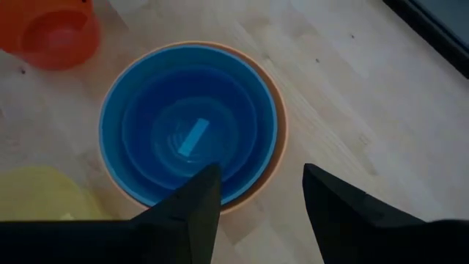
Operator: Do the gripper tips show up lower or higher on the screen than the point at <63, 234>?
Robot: higher
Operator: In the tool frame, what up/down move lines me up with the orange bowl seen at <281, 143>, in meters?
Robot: 0.029 meters down
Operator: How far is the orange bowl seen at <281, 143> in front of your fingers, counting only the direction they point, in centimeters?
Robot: 10.2 centimeters
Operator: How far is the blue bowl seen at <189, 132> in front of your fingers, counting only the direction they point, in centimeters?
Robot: 15.3 centimeters
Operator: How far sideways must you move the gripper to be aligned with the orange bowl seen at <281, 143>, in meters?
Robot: 0.030 meters right
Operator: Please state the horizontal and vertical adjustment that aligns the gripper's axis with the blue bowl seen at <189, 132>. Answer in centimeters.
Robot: 6.3 centimeters left, then 3.7 centimeters down
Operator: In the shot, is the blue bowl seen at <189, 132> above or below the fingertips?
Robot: above
